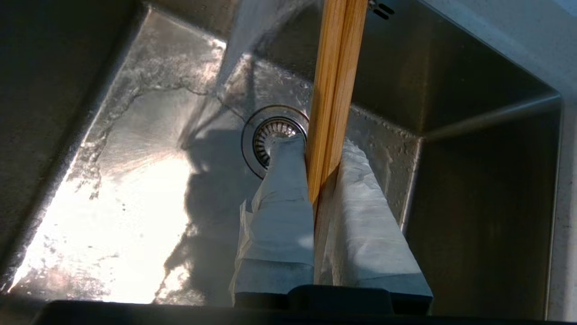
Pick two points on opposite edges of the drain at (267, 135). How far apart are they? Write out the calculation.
True size ≈ 11.4 cm
Opposite edges: (244, 158), (296, 110)
Size in the image = sqrt((296 - 244)^2 + (158 - 110)^2) = 71 px
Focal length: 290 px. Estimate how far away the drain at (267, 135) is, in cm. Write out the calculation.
Distance = focal length * true size / size in the image = 290 * 11.4 / 71 = 46.6 cm
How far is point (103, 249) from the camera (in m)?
0.353
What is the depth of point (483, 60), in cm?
32.2
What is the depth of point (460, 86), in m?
0.373
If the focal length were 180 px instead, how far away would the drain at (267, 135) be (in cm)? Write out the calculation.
Distance = focal length * true size / size in the image = 180 * 11.4 / 71 = 28.9 cm
